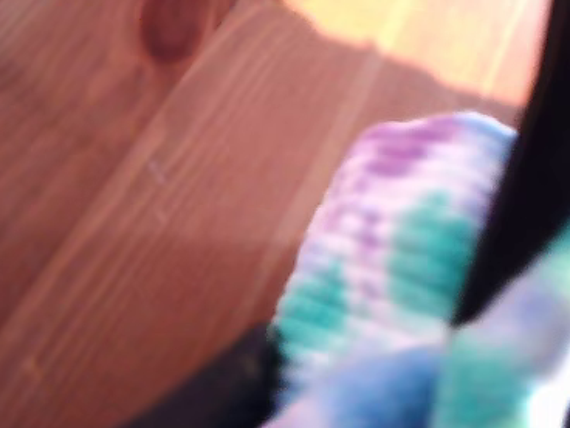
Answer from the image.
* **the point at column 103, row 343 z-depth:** 17.6 cm
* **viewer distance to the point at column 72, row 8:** 19.3 cm
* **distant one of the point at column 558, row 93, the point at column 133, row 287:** The point at column 133, row 287
